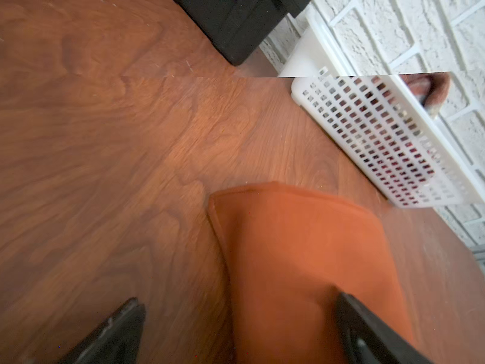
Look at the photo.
Operator: In the wrist camera image, does the gripper need to move up or down to point straight at the basket located at (368, 111)?
Robot: Up
Operator: Tell me the sideways distance I'd have to cover to line up with the basket located at (368, 111). (in cm)
Robot: Right 17.1 cm
Operator: Ignoring left-right and up-down, how far ahead of the fingers along the gripper's axis is the basket located at (368, 111)? (in cm)
Robot: 22.6 cm
